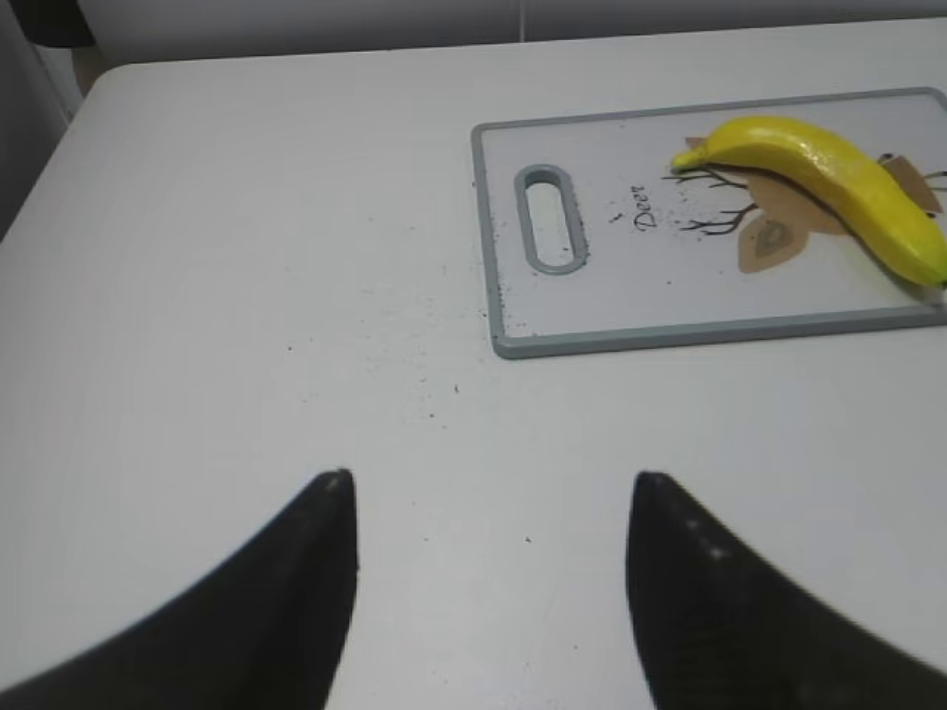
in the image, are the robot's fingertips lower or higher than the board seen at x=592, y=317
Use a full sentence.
The robot's fingertips are lower in the image.
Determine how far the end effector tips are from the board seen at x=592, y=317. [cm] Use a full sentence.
Measured at the fingertips, my distance to the board seen at x=592, y=317 is 31.9 cm.
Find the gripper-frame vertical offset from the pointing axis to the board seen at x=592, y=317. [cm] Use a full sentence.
The up/down move of the end effector in its own frame that lines it up with the board seen at x=592, y=317 is 6.8 cm down.
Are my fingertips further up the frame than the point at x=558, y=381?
No.
